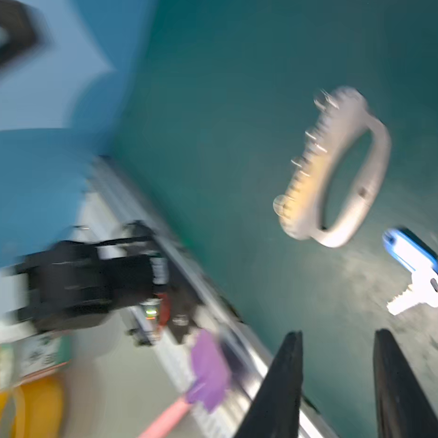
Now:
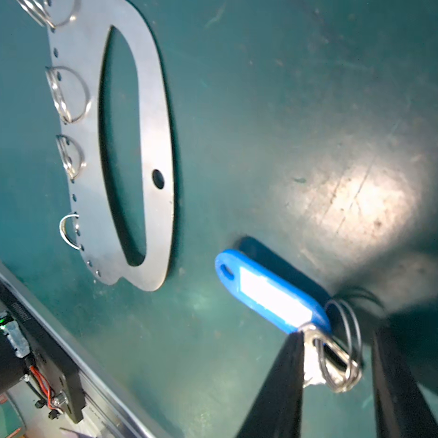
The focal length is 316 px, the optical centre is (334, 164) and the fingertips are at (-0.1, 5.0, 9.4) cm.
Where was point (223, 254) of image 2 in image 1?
[391, 230]
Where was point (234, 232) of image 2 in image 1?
[400, 224]
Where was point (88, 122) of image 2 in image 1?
[328, 158]
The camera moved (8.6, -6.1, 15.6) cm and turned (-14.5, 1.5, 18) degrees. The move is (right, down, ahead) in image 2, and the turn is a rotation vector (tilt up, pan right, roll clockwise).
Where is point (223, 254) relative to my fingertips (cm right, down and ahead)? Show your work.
In image 1: (391, 230)
Lens distortion: small
With the camera's turn undone = (391, 230) rotated by (14.5, -1.5, -18) degrees = (387, 131)
Disparity in x = 387 - 223 = 164 px
Pixels from centre = 387 - 334 = 53 px
Depth = (focal length * move right - pixels from centre * move ahead) / disparity = (316 * 8.6 - 53 * 15.6) / 164 = (2717.6 - 826.8) / 164 = 1890.8 / 164 = 11.5 cm
Right of the camera ~ -4.1 cm
Down from the camera ~ 3.1 cm
Offset = (right, down, depth) - fingertips = (-4.1, 3.1, 11.5) - (-0.1, 5.0, 9.4) = (-4.0, -1.9, 2.1) cm
Is that point where the fingertips would close? no
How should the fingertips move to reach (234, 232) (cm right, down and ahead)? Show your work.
In image 1: (400, 224)
Lens distortion: small
With the camera's turn undone = (400, 224) rotated by (14.5, -1.5, -18) degrees = (394, 123)
Disparity in x = 394 - 234 = 160 px
Pixels from centre = 394 - 334 = 60 px
Depth = (focal length * move right - pixels from centre * move ahead) / disparity = (316 * 8.6 - 60 * 15.6) / 160 = (2717.6 - 936) / 160 = 1781.6 / 160 = 11.1 cm
Right of the camera ~ -3.5 cm
Down from the camera ~ 2.2 cm
Offset = (right, down, depth) - fingertips = (-3.5, 2.2, 11.1) - (-0.1, 5.0, 9.4) = (-3.4, -2.8, 1.7) cm
Is that point where the fingertips would close? no
